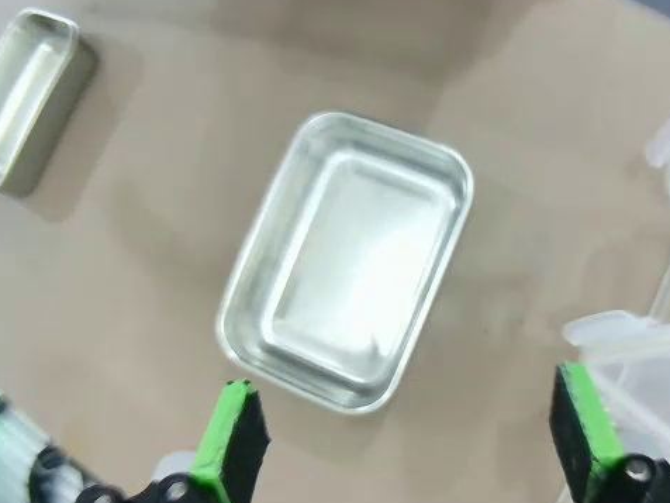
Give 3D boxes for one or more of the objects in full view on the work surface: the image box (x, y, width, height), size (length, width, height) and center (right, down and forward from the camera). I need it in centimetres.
rectangular metal container: [217, 113, 256, 301], [19.8, 13.5, 3.6], [0.8, 0.8, 36.8] cm

